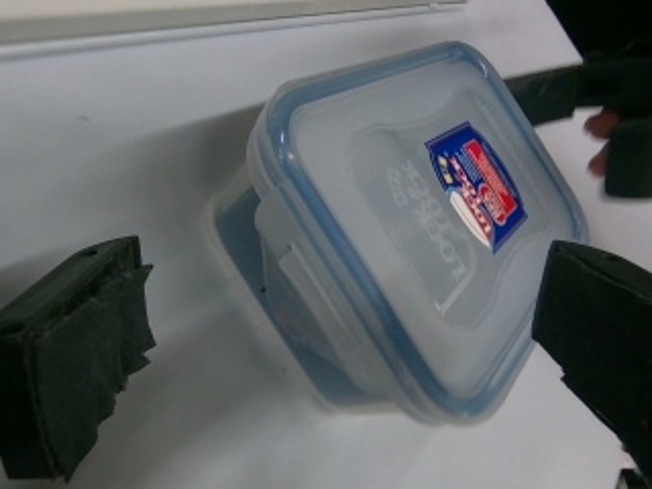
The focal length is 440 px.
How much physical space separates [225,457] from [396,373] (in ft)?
0.17

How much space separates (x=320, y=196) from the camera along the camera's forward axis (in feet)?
0.32

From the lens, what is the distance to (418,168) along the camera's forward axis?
0.12 metres

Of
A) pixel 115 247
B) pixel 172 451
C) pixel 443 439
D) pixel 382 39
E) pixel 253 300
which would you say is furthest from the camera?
pixel 382 39

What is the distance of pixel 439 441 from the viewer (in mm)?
160

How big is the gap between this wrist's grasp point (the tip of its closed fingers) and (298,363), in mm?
37

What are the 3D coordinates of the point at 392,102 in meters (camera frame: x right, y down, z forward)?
(0.018, -0.040, 0.125)

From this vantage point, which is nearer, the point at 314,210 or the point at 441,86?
the point at 314,210

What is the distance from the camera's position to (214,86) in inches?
6.18

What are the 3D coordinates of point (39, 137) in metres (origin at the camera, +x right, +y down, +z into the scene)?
(-0.077, -0.029, 0.114)

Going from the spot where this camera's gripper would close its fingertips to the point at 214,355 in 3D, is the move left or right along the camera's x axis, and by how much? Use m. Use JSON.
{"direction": "left", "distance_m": 0.034}

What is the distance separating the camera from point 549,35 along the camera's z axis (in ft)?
1.32

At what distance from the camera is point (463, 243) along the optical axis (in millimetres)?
120

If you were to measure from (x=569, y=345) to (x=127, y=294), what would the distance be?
0.09 metres

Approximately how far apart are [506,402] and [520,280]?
0.269ft

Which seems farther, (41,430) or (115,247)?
(115,247)

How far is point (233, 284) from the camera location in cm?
13.3

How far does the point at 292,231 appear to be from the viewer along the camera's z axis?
9.7 centimetres

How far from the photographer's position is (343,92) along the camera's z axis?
0.377ft

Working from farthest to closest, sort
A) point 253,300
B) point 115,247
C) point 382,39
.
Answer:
point 382,39
point 253,300
point 115,247

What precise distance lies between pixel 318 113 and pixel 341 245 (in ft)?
0.11

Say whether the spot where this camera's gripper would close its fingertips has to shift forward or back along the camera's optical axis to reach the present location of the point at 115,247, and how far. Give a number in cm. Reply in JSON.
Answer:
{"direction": "back", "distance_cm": 2.8}

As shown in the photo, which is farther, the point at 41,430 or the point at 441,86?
the point at 441,86

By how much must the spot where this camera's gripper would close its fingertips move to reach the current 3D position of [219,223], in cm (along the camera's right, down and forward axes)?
(-3.4, -1.4, 1.5)

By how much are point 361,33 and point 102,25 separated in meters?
0.14

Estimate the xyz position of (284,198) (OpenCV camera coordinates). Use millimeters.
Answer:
(-9, -10, 95)

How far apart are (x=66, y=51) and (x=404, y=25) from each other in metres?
0.19
